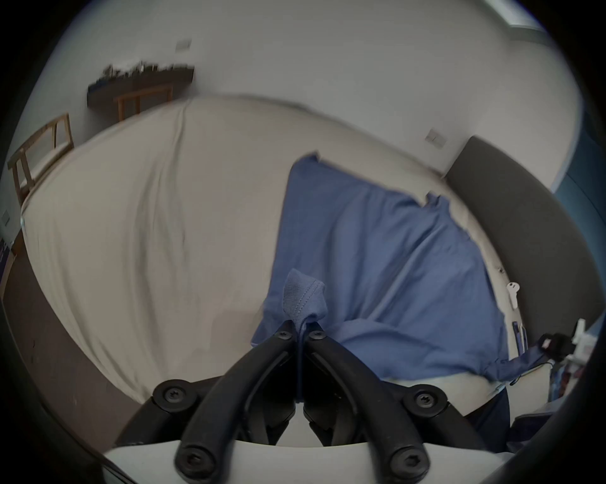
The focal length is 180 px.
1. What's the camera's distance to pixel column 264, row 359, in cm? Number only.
6.7
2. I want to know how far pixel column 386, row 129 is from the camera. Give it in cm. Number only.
106.4
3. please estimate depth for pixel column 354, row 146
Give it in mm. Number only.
685
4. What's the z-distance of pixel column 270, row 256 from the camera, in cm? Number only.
22.2
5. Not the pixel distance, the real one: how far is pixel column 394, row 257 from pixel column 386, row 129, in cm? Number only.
125.3
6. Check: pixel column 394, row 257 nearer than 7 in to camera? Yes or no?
No
